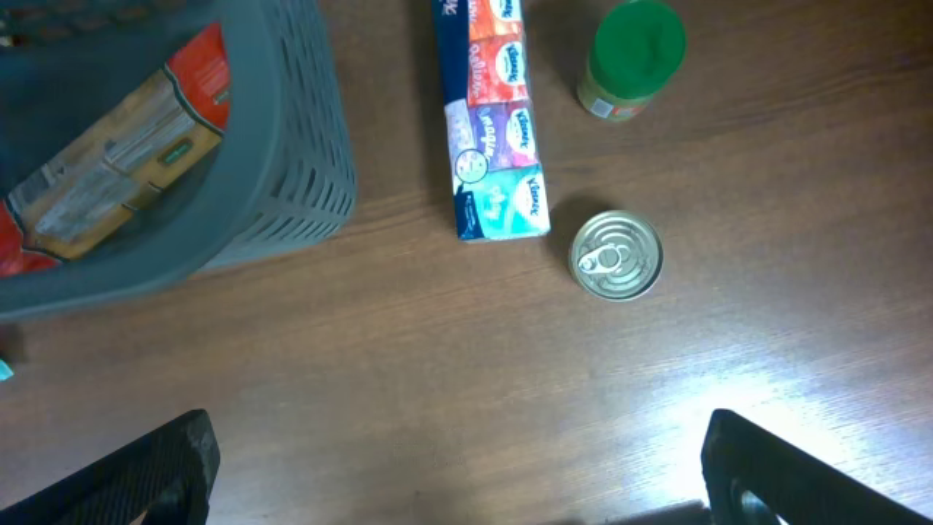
> Determine the lateral and vertical displacement of the end effector required to align it with the green-lidded jar in the gripper's own frame.
128 millimetres right, then 72 millimetres up
> What is the current distance between the fingertips and the round tin can at column 617, row 254?
Approx. 330 millimetres
> depth from camera for the green-lidded jar
Approx. 346 millimetres
